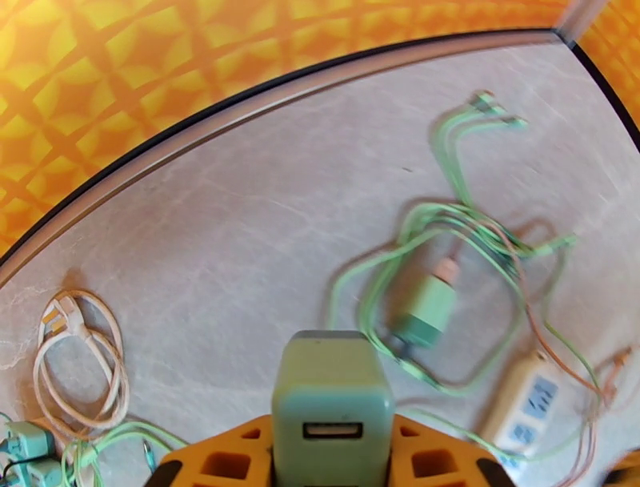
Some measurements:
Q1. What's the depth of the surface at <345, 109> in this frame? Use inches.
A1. roughly 11.6 inches

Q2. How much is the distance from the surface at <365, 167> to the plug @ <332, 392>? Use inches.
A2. roughly 9.7 inches

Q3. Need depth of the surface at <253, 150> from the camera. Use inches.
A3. roughly 11.2 inches

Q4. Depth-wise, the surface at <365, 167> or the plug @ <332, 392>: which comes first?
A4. the plug @ <332, 392>

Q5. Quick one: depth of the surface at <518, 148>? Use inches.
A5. roughly 11.7 inches

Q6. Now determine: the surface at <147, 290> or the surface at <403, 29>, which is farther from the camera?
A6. the surface at <403, 29>

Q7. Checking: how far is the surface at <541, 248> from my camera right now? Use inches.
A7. roughly 10.8 inches

